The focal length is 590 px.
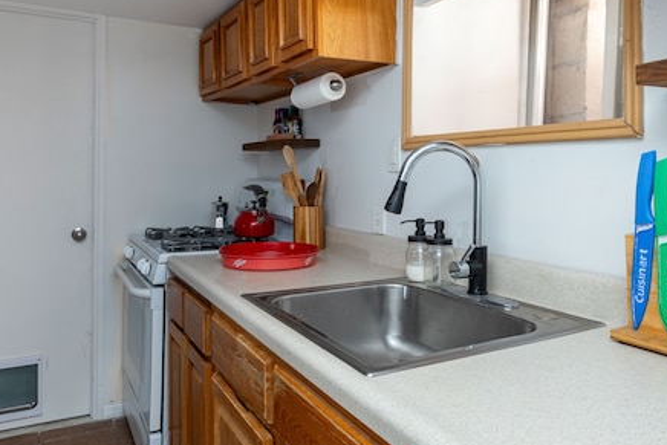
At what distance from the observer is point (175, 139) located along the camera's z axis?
305 centimetres

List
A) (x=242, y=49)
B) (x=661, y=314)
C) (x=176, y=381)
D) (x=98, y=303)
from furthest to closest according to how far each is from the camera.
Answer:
(x=98, y=303) → (x=242, y=49) → (x=176, y=381) → (x=661, y=314)

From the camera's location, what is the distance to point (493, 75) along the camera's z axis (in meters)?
1.65

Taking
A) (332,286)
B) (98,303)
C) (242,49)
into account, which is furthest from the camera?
(98,303)

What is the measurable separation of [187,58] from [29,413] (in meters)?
1.86

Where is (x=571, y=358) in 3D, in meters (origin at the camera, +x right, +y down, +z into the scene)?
(0.40, 0.23, 0.96)

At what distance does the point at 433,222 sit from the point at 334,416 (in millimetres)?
867

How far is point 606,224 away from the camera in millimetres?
1259

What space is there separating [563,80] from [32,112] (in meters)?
2.34

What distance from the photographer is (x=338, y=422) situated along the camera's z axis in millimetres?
918

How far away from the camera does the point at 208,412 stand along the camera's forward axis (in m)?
1.67

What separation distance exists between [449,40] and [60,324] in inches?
86.8

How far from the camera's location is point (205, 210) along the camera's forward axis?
314 centimetres

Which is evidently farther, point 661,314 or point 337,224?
point 337,224

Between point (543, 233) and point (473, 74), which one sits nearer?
point (543, 233)

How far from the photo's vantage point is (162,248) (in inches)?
92.2

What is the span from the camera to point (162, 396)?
2.22m

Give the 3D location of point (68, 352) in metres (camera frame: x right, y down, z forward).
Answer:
(-1.26, 0.62, 2.87)

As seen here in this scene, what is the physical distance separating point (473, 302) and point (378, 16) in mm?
1040

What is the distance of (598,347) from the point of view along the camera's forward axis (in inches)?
40.0

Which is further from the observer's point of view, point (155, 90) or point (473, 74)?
point (155, 90)

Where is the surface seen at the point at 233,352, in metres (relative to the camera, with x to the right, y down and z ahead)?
(-0.24, 0.31, 1.42)

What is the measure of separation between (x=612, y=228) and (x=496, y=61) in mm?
638
